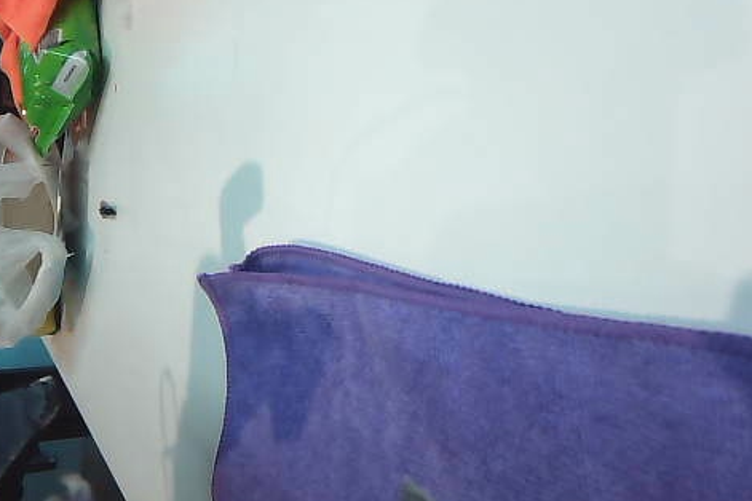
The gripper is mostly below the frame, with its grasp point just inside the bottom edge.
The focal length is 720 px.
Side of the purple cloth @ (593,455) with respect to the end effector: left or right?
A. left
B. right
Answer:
B
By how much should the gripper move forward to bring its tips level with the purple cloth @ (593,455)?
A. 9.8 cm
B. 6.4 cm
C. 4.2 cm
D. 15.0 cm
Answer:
B
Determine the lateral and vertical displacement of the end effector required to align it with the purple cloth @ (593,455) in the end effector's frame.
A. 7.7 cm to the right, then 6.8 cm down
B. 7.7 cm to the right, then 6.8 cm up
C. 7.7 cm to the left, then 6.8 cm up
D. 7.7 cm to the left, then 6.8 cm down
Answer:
A
